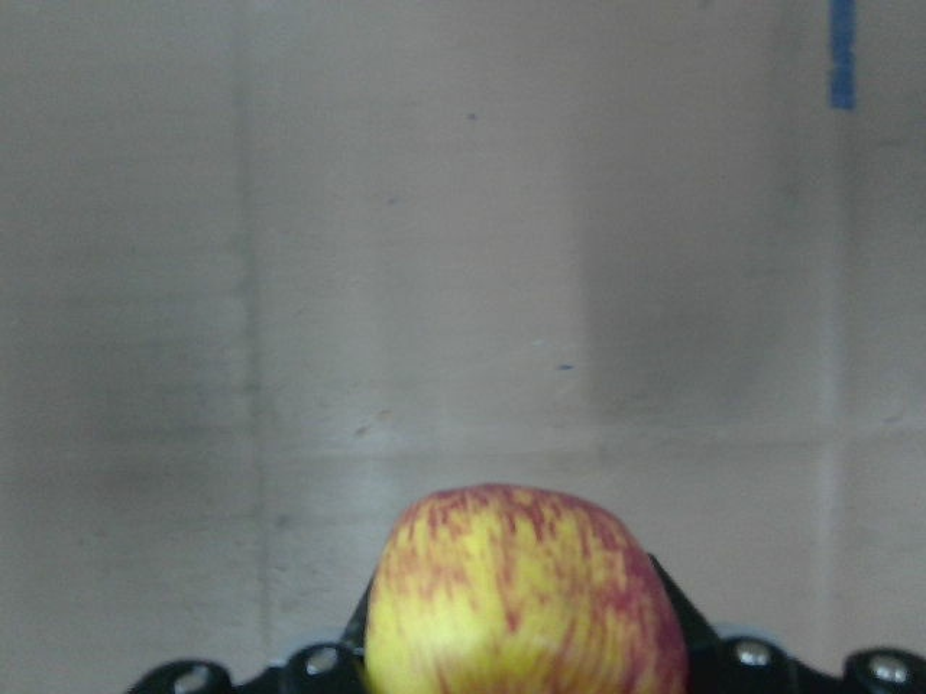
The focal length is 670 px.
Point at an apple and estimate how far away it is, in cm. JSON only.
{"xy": [510, 589], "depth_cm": 11.4}
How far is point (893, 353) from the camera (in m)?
0.28
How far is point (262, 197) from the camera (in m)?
0.28
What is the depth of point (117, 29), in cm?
28.2
